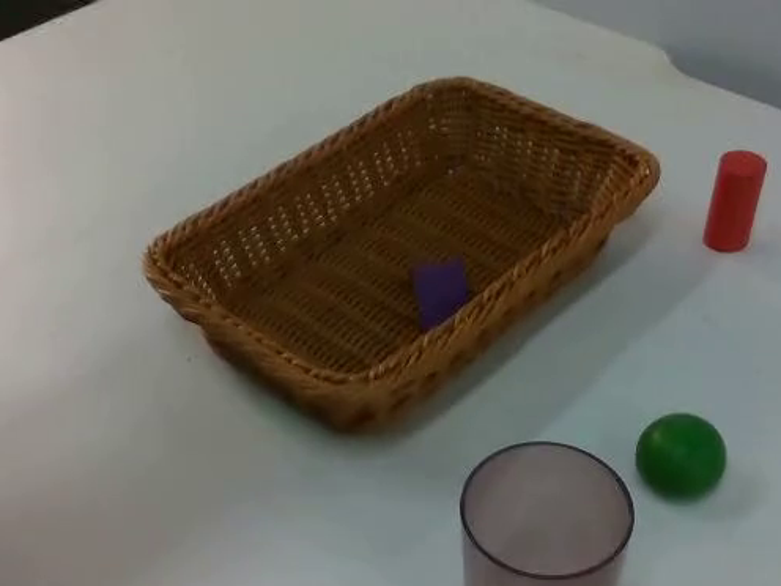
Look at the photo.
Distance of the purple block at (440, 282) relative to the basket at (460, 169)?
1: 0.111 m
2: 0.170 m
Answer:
2
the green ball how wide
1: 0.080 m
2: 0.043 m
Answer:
2
